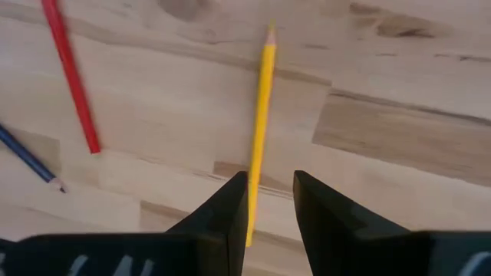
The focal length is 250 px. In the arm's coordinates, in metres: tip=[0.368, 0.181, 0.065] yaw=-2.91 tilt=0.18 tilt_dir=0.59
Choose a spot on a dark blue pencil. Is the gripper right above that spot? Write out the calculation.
Dark blue pencil: pixel (8, 138)
Where the gripper would land: (283, 124)
Error right in the picture ≈ -0.219 m
Error up in the picture ≈ -0.020 m
Picture right, in the arm's axes = (cos(yaw), sin(yaw)) = (cos(-2.91), sin(-2.91)) = (-0.973, -0.230)
Picture up, in the arm's axes = (-sin(yaw), cos(yaw)) = (0.230, -0.973)
Move = error right × picture right + error up × picture up = -0.219 × (-0.973, -0.230) + (-0.020) × (0.230, -0.973) = (0.208, 0.070) m
Goal = tip + move = (0.368, 0.181) + (0.208, 0.070) = (0.576, 0.251) m
Length of the move = √(0.208² + 0.070²) = 0.219 m
Lined up (within 0.02 m)? 0.219 ≥ 0.02, so no
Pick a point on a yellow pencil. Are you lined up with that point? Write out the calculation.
Yellow pencil: pixel (270, 47)
Where the gripper would land: (283, 124)
Error right in the picture ≈ -0.010 m
Error up in the picture ≈ 0.051 m
Picture right, in the arm's axes = (cos(yaw), sin(yaw)) = (cos(-2.91), sin(-2.91)) = (-0.973, -0.230)
Picture up, in the arm's axes = (-sin(yaw), cos(yaw)) = (0.230, -0.973)
Move = error right × picture right + error up × picture up = -0.010 × (-0.973, -0.230) + 0.051 × (0.230, -0.973) = (0.021, -0.047) m
Goal = tip + move = (0.368, 0.181) + (0.021, -0.047) = (0.389, 0.134) m
Length of the move = √(0.021² + (-0.047)²) = 0.051 m
Lined up (within 0.02 m)? 0.051 ≥ 0.02, so no
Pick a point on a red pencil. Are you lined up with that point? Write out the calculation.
Red pencil: pixel (90, 138)
Where the gripper would land: (283, 124)
Error right in the picture ≈ -0.143 m
Error up in the picture ≈ -0.016 m
Picture right, in the arm's axes = (cos(yaw), sin(yaw)) = (cos(-2.91), sin(-2.91)) = (-0.973, -0.230)
Picture up, in the arm's axes = (-sin(yaw), cos(yaw)) = (0.230, -0.973)
Move = error right × picture right + error up × picture up = -0.143 × (-0.973, -0.230) + (-0.016) × (0.230, -0.973) = (0.135, 0.048) m
Goal = tip + move = (0.368, 0.181) + (0.135, 0.048) = (0.503, 0.229) m
Length of the move = √(0.135² + 0.048²) = 0.143 m
Lined up (within 0.02 m)? 0.143 ≥ 0.02, so no
